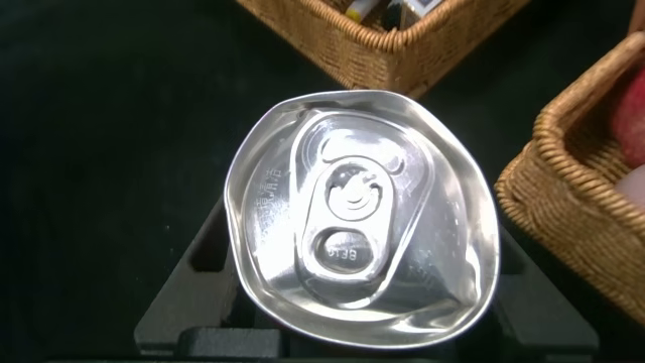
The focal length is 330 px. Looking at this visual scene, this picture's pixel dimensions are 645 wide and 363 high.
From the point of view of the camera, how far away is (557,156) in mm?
143

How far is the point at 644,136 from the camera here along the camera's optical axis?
16.5 cm

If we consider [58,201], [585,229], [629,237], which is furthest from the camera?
[58,201]

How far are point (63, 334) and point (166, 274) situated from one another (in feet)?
0.265

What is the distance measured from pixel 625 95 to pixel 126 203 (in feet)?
1.104

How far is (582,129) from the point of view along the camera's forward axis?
0.203 meters

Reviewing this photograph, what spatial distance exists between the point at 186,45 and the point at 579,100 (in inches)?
12.81

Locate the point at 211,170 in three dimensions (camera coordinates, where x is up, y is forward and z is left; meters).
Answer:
(0.011, 0.258, 0.086)

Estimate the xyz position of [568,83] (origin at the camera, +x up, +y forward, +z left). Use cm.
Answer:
(7.2, 22.9, -17.6)

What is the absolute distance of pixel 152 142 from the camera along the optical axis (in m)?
0.282

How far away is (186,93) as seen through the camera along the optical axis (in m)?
0.299

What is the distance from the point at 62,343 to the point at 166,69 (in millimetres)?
243

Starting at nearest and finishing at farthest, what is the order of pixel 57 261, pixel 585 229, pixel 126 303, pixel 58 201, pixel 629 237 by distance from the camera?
pixel 629 237 → pixel 585 229 → pixel 126 303 → pixel 57 261 → pixel 58 201

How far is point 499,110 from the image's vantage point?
0.232 m

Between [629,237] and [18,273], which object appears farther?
[18,273]

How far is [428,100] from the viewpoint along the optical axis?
24.7cm

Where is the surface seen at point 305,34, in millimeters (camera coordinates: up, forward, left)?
(120, 260, 12)

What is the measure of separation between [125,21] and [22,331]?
31.8 centimetres

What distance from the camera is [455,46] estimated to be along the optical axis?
23.3 centimetres

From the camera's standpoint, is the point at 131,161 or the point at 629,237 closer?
the point at 629,237

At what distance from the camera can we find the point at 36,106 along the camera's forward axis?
332 mm

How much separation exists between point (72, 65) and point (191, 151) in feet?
0.682

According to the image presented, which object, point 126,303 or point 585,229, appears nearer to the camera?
point 585,229
